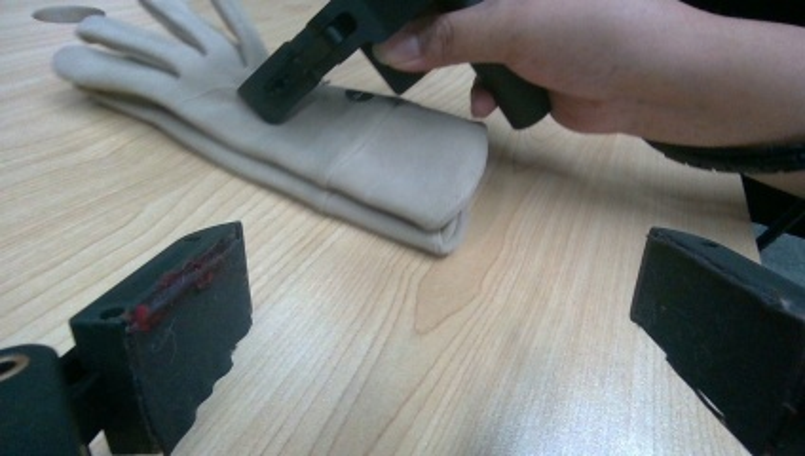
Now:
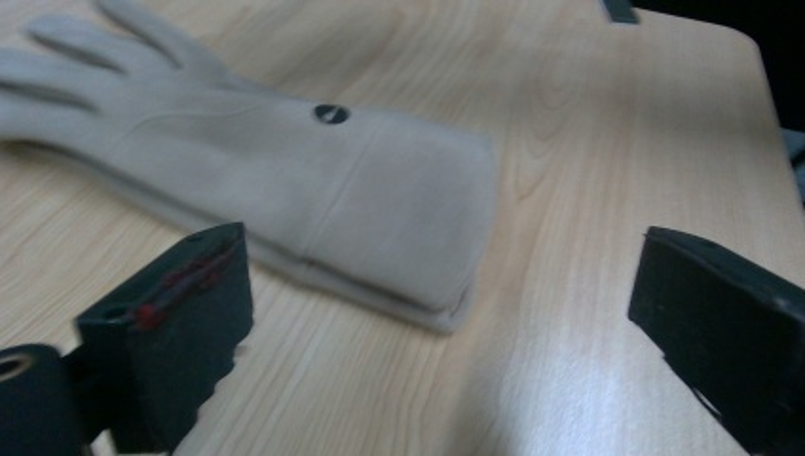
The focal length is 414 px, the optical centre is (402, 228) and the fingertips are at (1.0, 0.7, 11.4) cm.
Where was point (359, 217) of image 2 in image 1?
[375, 160]
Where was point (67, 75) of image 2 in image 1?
[160, 45]
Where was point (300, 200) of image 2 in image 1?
[329, 148]
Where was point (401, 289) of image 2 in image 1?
[404, 210]
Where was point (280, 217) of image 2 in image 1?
[310, 156]
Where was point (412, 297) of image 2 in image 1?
[413, 217]
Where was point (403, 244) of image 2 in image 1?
[409, 180]
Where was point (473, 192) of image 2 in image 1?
[467, 150]
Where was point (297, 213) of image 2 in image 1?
[324, 156]
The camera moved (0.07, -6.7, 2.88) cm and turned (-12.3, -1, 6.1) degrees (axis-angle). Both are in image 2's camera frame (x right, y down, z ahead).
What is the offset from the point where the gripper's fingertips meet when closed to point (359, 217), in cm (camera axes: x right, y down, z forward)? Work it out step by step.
Same point in image 1: (375, 160)
Lens distortion: small
With the camera's turn undone = (375, 160) rotated by (12.3, 1, -6.1) degrees = (368, 67)
Parallax in y = 67 - 217 = -150 px
Pixels from centre = 67 - 228 = -161 px
Depth = (focal length * move down - pixels from centre * move ahead) / parallax = (414 * (-6.7) - (-161) * 2.88) / (-150) = (-2773.8 - (-463.68)) / (-150) = -2310.12 / (-150) = 15.4 cm
Right of the camera = (x - centre x) * depth / focal length = (359 - 402) * 15.4 / 414 = -1.6 cm
Down from the camera = (y - centre y) * depth / focal length = (217 - 228) * 15.4 / 414 = -0.4 cm
From the fingertips = (right, down, depth) - fingertips = (-1.6, -0.4, 15.4) - (1.0, 0.7, 11.4) = (-2.6, -1.1, 4.0) cm
Between the fingers? no
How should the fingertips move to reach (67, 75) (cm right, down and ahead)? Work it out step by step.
Same point in image 1: (160, 45)
Lens distortion: small
With the camera's turn undone = (160, 45) rotated by (12.3, 1, -6.1) degrees = (116, -40)
Parallax in y = -40 - 75 = -115 px
Pixels from centre = -40 - 228 = -268 px
Depth = (focal length * move down - pixels from centre * move ahead) / parallax = (414 * (-6.7) - (-268) * 2.88) / (-115) = (-2773.8 - (-771.84)) / (-115) = -2001.96 / (-115) = 17.4 cm
Right of the camera ≈ -14.3 cm
Down from the camera ≈ -6.5 cm
From the fingertips = (right, down, depth) - fingertips = (-14.3, -6.5, 17.4) - (1.0, 0.7, 11.4) = (-15.3, -7.2, 6.0) cm
Between the fingers? no
